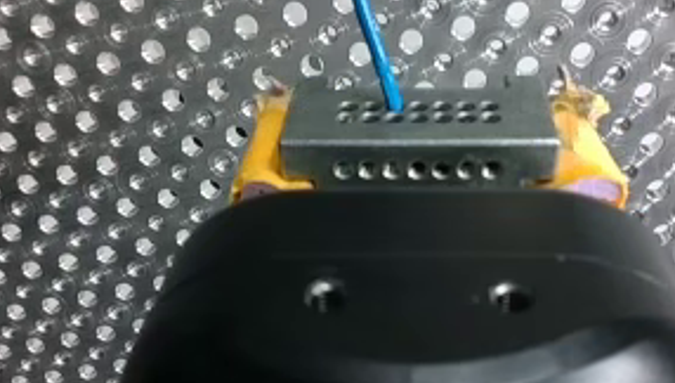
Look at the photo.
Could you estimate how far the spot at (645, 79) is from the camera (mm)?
259 millimetres
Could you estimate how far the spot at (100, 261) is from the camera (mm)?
338 millimetres
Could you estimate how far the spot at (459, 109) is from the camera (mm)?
124 millimetres
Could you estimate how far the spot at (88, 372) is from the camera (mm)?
368 millimetres
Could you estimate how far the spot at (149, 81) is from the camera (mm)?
296 millimetres
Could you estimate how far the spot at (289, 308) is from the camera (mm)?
78 millimetres
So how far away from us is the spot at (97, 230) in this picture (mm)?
331 millimetres
